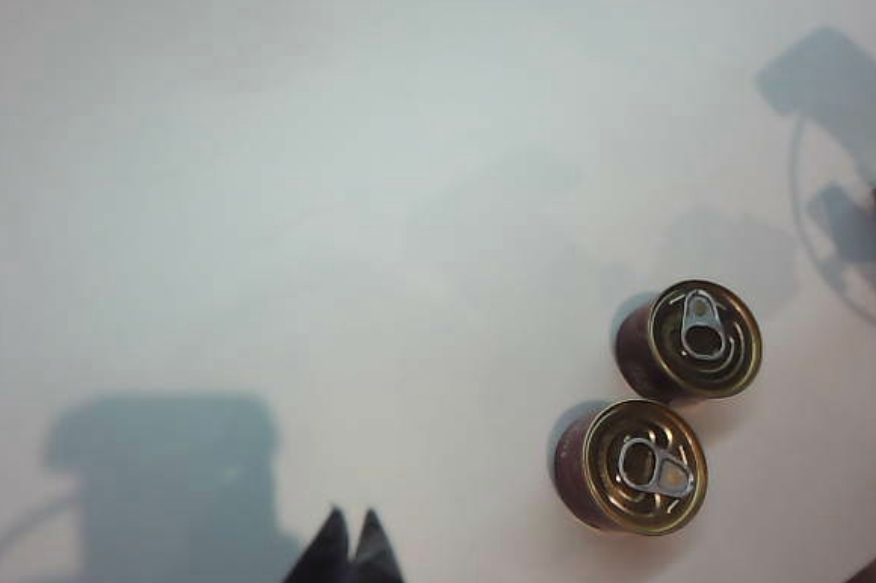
how far forward must the claw go to be level with the can at column 629, row 461 -> Approximately 0.144 m.
For the can at column 629, row 461, what's the left/right correction for the gripper? -> 0.094 m to the right.
